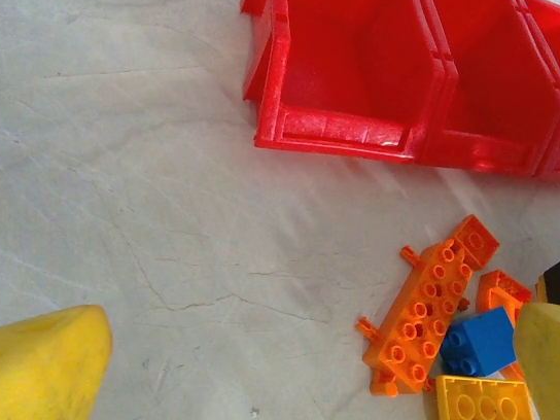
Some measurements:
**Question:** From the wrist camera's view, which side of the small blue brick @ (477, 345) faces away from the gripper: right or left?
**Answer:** Right

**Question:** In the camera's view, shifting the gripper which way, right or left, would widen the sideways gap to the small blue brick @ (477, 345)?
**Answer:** Left

